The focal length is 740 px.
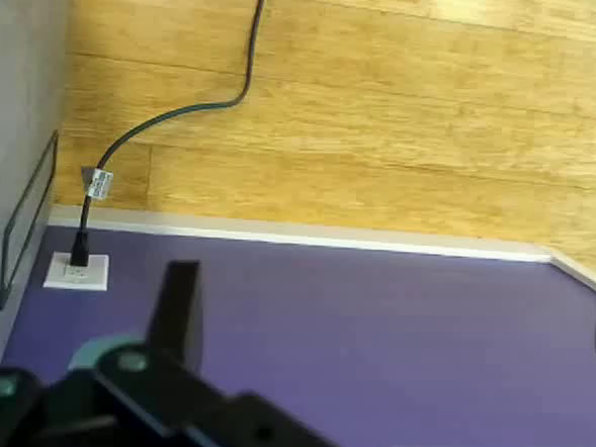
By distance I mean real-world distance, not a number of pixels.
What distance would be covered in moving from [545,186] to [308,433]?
1.37 metres

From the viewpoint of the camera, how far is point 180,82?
1168 millimetres

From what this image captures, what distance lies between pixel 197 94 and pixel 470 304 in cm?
53.1

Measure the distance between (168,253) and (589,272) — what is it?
2.430ft

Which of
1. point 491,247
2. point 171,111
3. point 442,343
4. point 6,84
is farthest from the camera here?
point 491,247

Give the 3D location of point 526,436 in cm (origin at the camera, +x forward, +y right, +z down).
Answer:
(75.2, 22.6, 21.2)

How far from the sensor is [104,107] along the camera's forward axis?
1157mm

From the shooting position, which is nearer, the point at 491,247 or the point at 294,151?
the point at 294,151

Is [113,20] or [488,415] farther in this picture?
[113,20]

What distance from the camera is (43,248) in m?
1.05

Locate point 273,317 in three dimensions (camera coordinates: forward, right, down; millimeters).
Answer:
(942, -31, 119)

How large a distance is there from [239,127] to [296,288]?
1.022ft

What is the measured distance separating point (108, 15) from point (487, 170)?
701 mm

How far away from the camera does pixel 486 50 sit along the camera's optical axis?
1.26 metres

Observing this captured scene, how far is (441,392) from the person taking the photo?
2.679ft

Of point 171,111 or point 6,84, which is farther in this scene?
point 171,111

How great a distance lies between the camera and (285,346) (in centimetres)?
86.2

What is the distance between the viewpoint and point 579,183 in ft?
4.57

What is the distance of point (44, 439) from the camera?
10.8 centimetres

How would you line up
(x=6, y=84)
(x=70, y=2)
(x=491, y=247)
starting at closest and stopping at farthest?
(x=6, y=84)
(x=70, y=2)
(x=491, y=247)

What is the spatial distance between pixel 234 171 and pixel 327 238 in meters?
0.20

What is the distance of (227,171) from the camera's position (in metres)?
1.23

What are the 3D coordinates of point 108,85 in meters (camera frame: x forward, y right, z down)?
(1.146, -0.296, -0.216)
